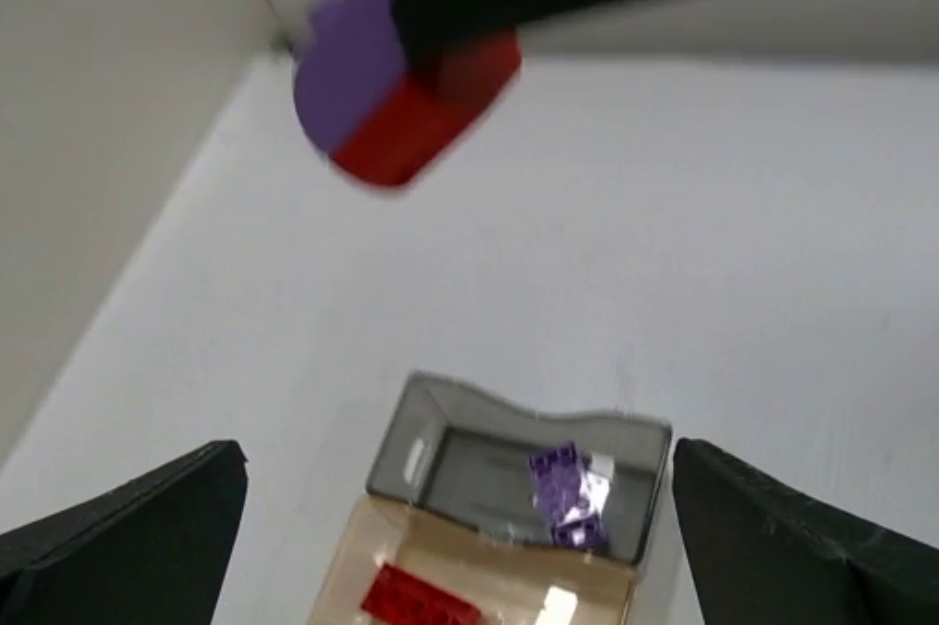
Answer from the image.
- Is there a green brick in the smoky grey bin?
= No, there isn't.
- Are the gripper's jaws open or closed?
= They are open.
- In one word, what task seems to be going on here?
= Sorting
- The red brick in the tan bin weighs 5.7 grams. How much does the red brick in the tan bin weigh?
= The red brick weighs 5.7 grams.
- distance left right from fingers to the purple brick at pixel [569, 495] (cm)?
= right: 5.9
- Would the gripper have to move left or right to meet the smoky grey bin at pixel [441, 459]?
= left
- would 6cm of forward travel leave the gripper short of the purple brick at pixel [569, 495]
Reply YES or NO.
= YES
